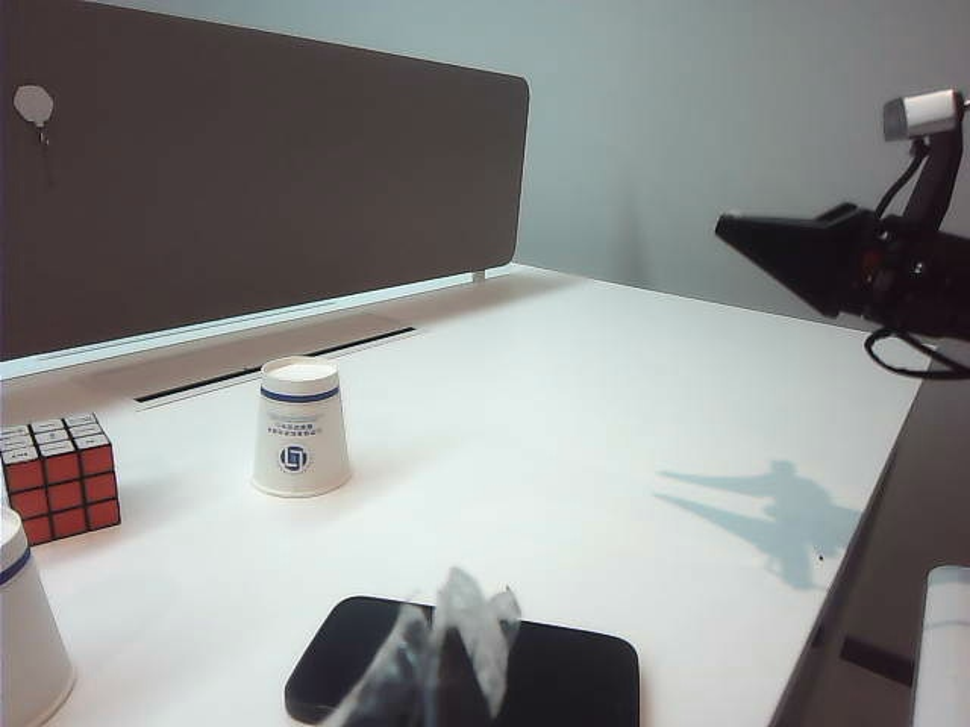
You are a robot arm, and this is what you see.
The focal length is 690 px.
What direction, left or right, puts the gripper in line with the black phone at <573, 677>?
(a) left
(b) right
(b)

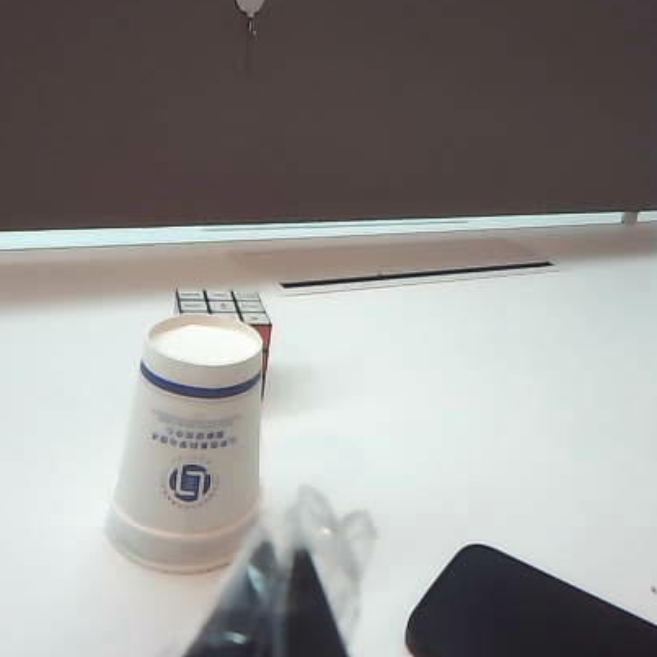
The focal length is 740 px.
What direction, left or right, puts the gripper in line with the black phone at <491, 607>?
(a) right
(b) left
(a)

